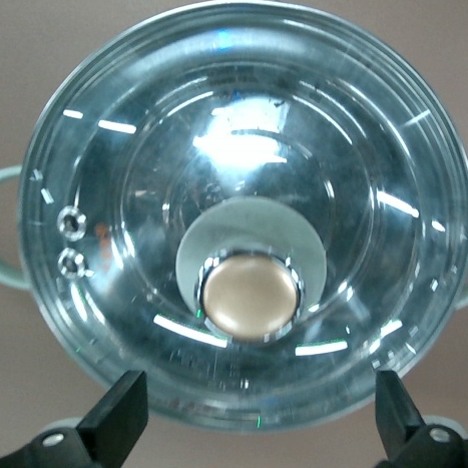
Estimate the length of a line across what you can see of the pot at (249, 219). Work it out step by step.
Actual span ~ 23.5 cm
Opposite edges: (86, 60), (404, 372)
Span in the image = sqrt((404 - 86)**2 + (372 - 60)**2) = 445 px
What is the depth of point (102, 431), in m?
0.116
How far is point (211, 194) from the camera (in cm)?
22.7
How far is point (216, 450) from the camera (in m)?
0.406
